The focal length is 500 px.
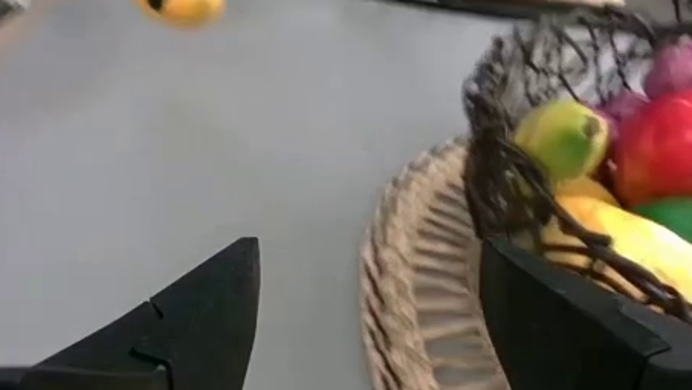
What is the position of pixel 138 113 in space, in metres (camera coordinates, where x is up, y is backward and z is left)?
(0.062, -0.376, 0.160)

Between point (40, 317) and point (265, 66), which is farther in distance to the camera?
point (265, 66)

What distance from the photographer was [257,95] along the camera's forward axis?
0.416m

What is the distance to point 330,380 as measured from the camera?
24.4 centimetres

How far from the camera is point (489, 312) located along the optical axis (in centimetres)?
10.1

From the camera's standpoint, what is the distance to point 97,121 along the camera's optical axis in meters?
0.363

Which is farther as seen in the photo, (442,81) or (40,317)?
(442,81)

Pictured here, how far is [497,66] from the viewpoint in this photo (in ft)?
0.918

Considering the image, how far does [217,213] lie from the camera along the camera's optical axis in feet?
1.026

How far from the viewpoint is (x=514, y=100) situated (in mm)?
331

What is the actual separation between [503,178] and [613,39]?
8.24 inches

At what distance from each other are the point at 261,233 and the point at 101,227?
0.310ft

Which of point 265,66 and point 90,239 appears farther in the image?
point 265,66

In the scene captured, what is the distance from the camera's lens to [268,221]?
1.032 feet

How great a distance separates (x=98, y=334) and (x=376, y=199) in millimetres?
284

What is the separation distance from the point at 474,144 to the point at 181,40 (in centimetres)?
33.6

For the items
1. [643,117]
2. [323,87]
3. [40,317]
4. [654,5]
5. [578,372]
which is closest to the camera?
[578,372]

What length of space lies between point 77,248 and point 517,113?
28.9 cm

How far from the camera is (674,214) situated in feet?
0.830

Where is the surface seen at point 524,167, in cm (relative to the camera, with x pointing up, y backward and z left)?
(1.1, -20.0, -7.1)

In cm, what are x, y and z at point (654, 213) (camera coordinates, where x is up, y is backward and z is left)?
(-0.9, -26.3, -16.1)

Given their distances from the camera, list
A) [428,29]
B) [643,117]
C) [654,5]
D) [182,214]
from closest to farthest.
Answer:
[643,117] < [182,214] < [428,29] < [654,5]

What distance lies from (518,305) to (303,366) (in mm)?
178
